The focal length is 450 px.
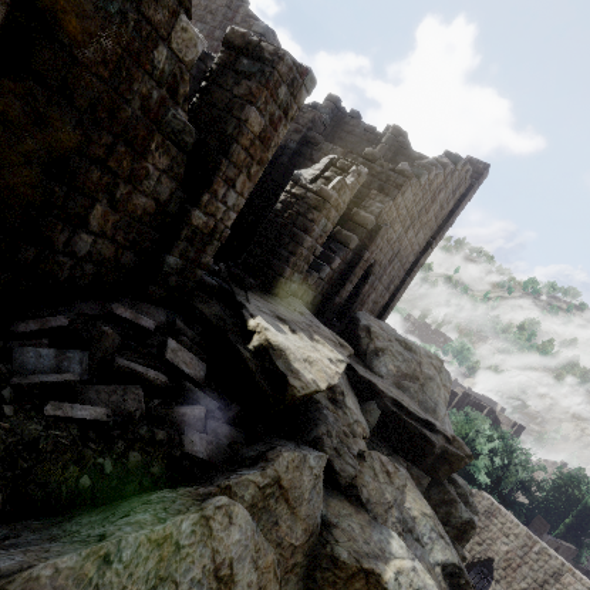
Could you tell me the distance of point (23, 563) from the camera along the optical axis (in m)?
2.86

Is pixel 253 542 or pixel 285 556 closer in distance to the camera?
pixel 253 542

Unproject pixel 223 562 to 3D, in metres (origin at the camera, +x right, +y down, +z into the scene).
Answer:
(-0.74, 2.79, 4.39)

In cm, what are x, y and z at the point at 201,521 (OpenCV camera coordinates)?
(-94, 227, 425)

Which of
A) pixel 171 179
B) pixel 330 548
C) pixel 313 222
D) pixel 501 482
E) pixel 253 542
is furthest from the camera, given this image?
pixel 501 482

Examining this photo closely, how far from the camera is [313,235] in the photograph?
13.0 m

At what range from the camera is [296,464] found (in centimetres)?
699

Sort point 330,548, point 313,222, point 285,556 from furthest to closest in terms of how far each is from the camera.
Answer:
1. point 313,222
2. point 330,548
3. point 285,556

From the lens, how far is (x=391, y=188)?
59.0ft

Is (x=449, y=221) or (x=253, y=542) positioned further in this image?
(x=449, y=221)

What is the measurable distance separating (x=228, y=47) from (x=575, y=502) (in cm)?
5647

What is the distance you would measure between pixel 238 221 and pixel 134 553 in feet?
54.8

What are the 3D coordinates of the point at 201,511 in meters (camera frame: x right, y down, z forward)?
(-0.95, 2.18, 4.29)

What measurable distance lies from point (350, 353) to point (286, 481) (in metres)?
7.68

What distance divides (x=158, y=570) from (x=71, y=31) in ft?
19.3

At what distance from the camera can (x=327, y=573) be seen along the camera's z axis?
7.03 metres

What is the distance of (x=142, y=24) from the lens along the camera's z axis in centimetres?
618

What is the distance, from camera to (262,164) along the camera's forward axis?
9342 millimetres

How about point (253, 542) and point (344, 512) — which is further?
point (344, 512)

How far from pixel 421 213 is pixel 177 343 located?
56.7 feet

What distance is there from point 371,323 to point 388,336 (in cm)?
123

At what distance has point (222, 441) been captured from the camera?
7.07 meters

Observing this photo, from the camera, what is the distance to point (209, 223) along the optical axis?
8870mm
